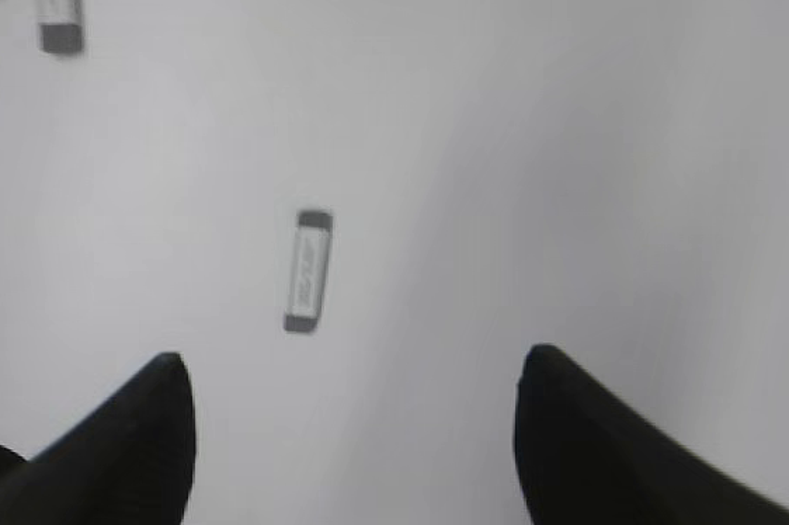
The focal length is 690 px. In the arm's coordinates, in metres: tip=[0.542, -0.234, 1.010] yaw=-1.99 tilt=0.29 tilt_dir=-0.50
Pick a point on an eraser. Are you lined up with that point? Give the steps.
Eraser: pixel (315, 223)
Going straight down, the gripper lands at: (340, 248)
Error right in the picture ≈ -0.012 m
Error up in the picture ≈ 0.013 m
Picture right, in the arm's axes = (cos(yaw), sin(yaw)) = (cos(-1.99), sin(-1.99)) = (-0.407, -0.913)
Picture up, in the arm's axes = (-sin(yaw), cos(yaw)) = (0.913, -0.407)
Move = error right × picture right + error up × picture up = -0.012 × (-0.407, -0.913) + 0.013 × (0.913, -0.407) = (0.017, 0.006) m
Goal = tip + move = (0.542, -0.234) + (0.017, 0.006) = (0.559, -0.228) m
Length of the move = √(0.017² + 0.006²) = 0.018 m
Lined up (within 0.02 m)? 0.018 < 0.02, so yes
